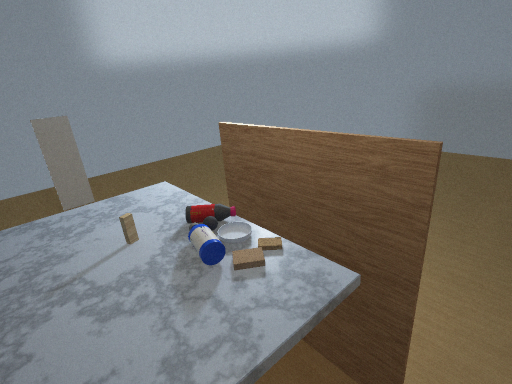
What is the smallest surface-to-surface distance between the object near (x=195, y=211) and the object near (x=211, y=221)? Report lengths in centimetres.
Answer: 1 centimeter
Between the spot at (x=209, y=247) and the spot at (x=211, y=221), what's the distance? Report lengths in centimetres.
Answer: 16 centimeters
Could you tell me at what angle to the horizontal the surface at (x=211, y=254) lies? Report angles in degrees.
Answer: 90 degrees
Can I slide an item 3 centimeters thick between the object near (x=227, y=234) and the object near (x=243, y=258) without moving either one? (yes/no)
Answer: yes
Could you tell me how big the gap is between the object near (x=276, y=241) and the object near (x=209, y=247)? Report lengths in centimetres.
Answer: 8 centimeters
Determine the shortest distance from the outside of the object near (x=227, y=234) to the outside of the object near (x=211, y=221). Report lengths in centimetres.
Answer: 2 centimeters
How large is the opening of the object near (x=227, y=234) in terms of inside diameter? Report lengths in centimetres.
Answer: 9 centimeters
